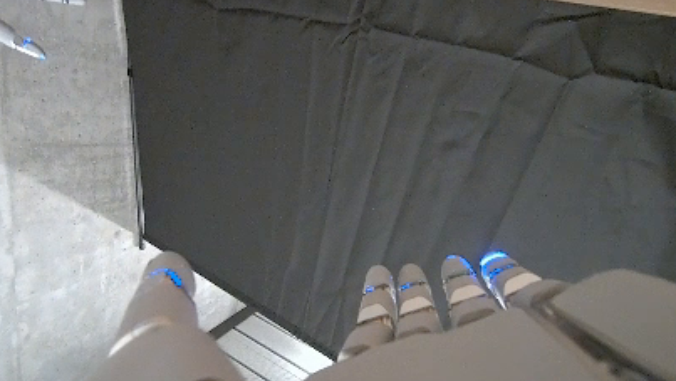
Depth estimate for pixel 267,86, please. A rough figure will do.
About 94cm.
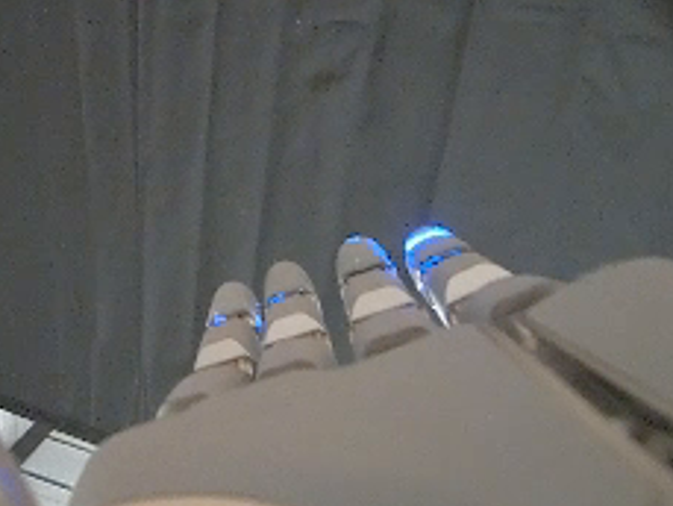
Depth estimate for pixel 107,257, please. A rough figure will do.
About 95cm.
